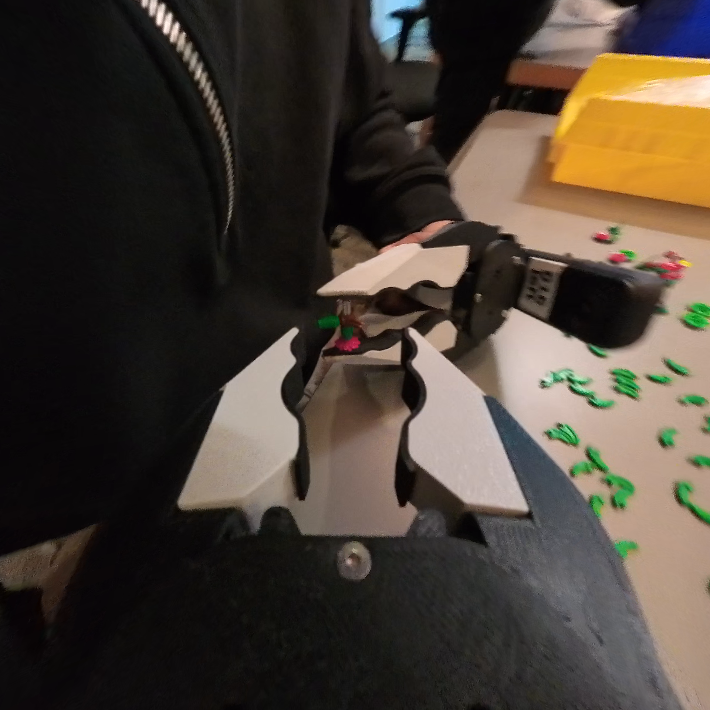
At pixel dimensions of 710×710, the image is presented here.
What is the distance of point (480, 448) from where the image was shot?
0.244 feet

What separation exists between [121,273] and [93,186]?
0.029 metres

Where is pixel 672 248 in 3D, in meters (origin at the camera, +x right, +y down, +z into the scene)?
(0.369, -0.124, 0.346)

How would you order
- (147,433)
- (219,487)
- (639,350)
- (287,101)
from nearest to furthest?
(219,487), (147,433), (287,101), (639,350)

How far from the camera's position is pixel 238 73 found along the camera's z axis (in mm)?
142

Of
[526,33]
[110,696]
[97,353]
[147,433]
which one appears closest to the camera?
[110,696]

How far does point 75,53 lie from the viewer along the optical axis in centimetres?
8.2

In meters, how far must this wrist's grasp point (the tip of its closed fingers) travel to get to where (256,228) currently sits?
0.094

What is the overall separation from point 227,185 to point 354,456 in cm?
18.3

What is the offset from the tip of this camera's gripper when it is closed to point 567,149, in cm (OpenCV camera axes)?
(28.7, -26.3, 25.1)

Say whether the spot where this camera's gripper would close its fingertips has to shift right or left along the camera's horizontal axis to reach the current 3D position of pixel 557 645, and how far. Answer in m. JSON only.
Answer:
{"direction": "right", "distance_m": 0.028}

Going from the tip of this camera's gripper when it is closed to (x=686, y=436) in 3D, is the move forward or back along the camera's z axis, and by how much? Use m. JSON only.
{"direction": "forward", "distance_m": 0.067}

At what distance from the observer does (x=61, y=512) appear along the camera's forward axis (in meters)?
0.120

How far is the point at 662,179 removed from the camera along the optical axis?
38.5 cm

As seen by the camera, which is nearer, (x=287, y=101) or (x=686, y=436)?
(x=287, y=101)

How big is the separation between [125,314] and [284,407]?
0.281ft

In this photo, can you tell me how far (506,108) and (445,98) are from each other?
190 millimetres

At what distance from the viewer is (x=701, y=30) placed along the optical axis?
0.525 meters

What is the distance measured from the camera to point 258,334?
206mm

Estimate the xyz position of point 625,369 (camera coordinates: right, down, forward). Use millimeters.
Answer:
(228, 12, 252)

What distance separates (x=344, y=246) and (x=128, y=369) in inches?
41.67

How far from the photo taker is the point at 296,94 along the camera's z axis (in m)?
0.177

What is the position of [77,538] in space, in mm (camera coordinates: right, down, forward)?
(-207, 137, 222)

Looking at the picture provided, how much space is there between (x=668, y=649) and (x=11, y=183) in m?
0.335

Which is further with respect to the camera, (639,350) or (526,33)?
(526,33)

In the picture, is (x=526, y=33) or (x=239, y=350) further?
(x=526, y=33)

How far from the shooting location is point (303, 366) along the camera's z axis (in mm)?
273
